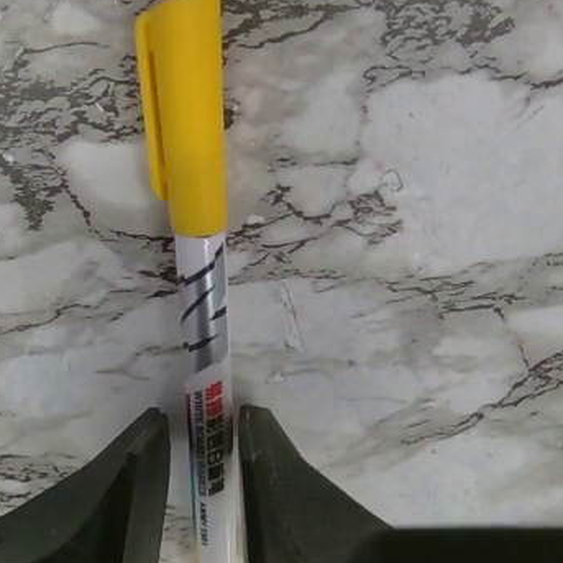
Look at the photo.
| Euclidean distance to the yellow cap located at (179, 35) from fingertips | 8 cm. |
